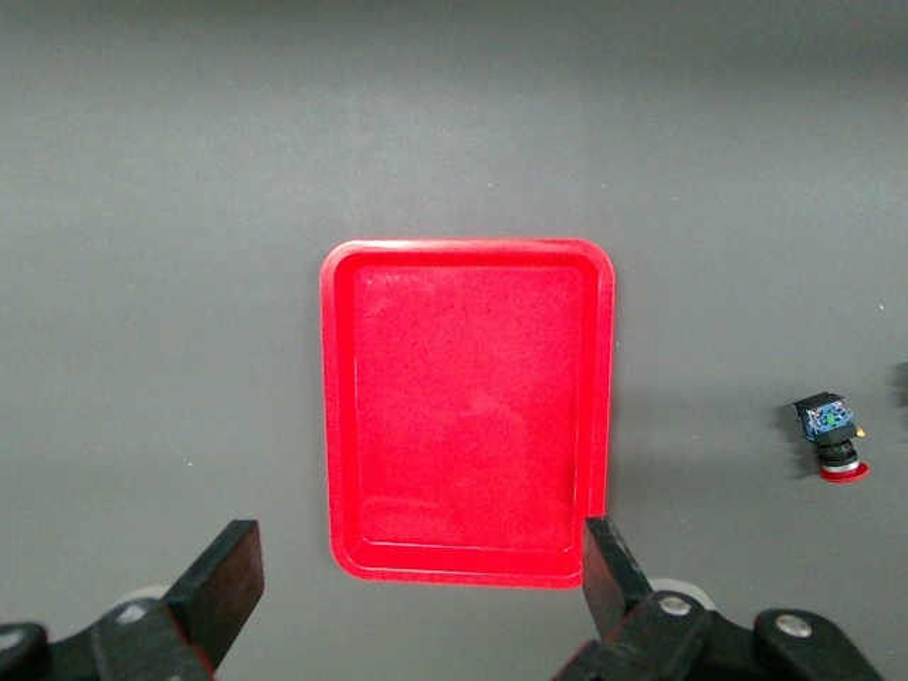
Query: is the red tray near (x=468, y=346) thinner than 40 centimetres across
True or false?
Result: true
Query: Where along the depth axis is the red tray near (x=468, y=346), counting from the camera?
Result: around 52.6 centimetres
